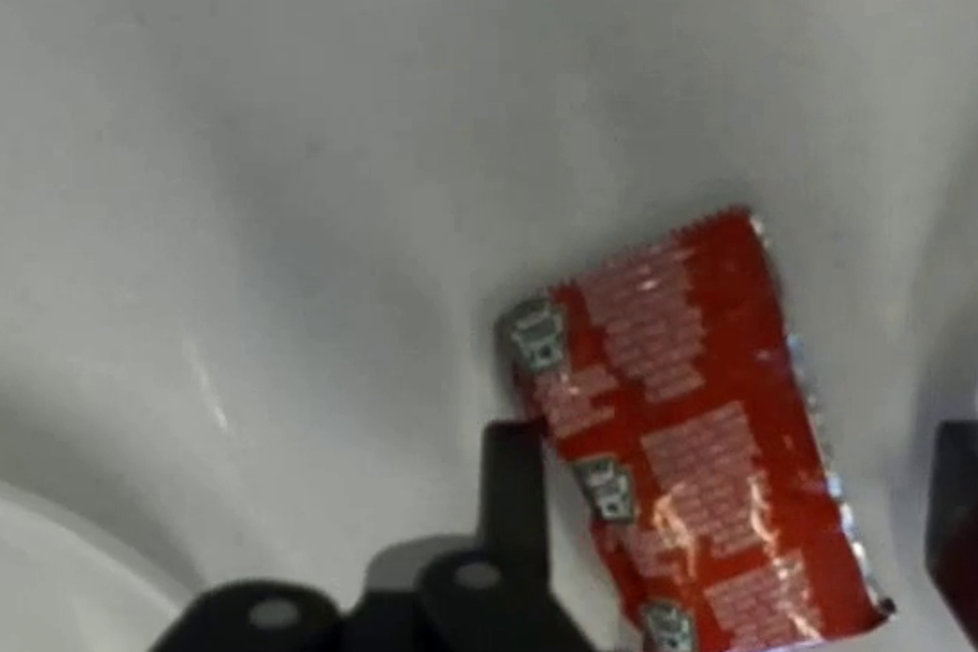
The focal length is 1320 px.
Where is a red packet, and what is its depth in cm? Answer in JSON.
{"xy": [706, 445], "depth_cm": 16.7}
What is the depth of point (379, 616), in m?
0.125
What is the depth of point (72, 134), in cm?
16.8
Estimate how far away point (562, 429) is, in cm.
16.8
